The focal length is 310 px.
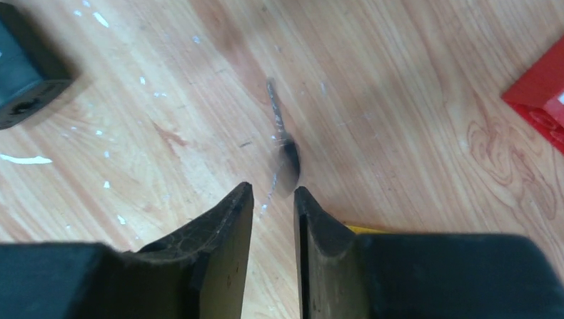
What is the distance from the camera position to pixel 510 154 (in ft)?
0.573

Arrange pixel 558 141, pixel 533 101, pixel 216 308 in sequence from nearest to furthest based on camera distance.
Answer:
pixel 216 308 < pixel 533 101 < pixel 558 141

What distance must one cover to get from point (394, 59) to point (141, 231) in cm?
19.3

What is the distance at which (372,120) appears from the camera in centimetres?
17.5

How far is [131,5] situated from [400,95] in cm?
15.6

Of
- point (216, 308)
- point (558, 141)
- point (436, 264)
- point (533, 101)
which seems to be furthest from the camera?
point (558, 141)

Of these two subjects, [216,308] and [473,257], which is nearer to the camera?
[473,257]

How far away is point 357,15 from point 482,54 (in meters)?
0.070

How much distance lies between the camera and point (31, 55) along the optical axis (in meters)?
0.155

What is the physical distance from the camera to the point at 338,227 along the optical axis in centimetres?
9.1

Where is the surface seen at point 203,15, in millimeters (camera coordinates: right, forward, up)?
(-43, 163, 78)

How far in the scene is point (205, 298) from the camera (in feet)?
0.226

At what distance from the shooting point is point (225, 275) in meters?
0.088

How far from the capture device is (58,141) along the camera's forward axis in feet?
0.635

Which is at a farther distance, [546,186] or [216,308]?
[546,186]

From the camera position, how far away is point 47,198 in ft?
0.681

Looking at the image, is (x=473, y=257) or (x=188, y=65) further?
(x=188, y=65)

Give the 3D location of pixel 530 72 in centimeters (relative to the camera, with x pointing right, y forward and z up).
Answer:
(13.0, 15.6, 4.5)

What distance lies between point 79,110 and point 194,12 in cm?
9.4

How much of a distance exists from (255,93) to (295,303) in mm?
150

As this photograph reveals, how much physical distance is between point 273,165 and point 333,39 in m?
0.080

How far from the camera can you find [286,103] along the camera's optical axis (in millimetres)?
175

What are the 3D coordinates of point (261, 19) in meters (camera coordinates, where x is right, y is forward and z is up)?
(-0.011, 0.162, 0.075)
